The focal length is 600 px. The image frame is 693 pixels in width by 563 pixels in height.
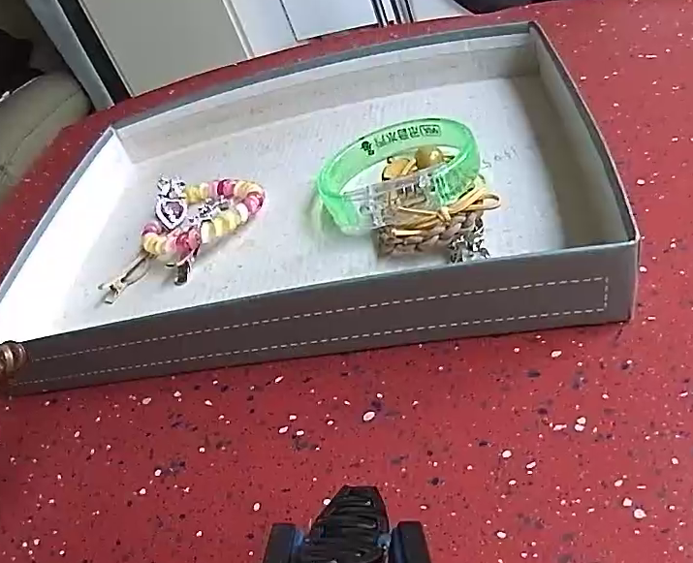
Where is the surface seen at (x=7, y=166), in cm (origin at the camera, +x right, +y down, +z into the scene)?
(-54.4, -21.1, 85.1)

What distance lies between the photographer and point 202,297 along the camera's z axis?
0.27 meters

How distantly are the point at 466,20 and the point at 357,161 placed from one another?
0.23 meters

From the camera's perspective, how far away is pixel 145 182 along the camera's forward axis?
38.0 centimetres

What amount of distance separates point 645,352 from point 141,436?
0.19 meters

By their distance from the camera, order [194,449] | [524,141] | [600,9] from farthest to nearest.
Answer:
[600,9] > [524,141] > [194,449]

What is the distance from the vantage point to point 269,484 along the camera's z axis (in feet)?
0.62

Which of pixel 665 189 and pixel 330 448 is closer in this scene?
pixel 330 448

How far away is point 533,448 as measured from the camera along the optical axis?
17.1cm

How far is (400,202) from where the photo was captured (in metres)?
0.24

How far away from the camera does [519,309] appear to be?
19.4cm

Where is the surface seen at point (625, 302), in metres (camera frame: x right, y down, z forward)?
(0.094, 0.004, 0.186)

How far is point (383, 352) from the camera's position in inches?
8.51

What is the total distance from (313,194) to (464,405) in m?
0.15

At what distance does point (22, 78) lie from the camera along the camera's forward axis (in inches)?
45.02

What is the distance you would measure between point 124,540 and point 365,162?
8.12 inches

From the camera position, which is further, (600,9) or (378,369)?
(600,9)

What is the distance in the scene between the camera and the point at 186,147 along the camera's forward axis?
398 millimetres

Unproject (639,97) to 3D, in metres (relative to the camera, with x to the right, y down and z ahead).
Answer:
(0.163, -0.111, 0.300)

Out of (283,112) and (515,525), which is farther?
(283,112)

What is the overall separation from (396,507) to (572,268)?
0.09 metres

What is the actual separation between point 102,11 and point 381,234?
38.29 inches

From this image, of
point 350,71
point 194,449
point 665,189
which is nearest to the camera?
point 194,449
